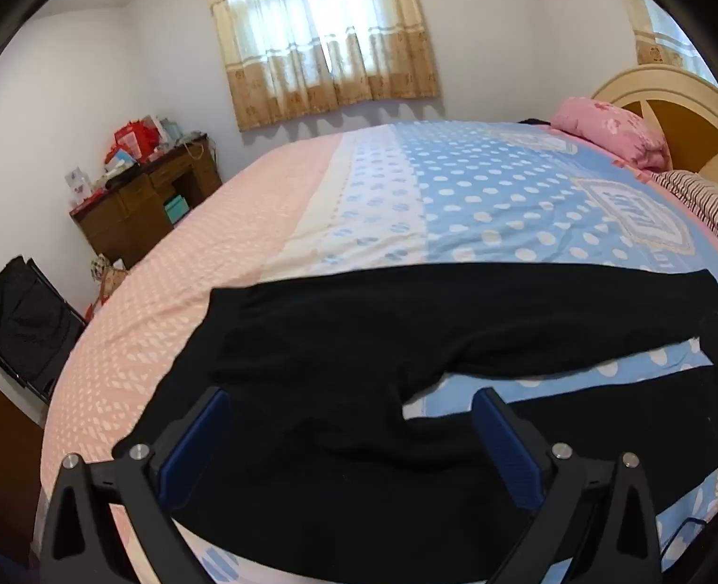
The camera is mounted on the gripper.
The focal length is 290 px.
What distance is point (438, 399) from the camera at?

Close to 21.7 centimeters.

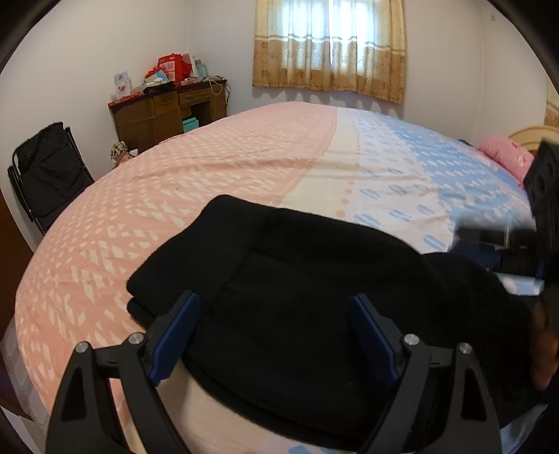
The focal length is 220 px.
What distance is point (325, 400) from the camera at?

Close to 7.5 centimeters.

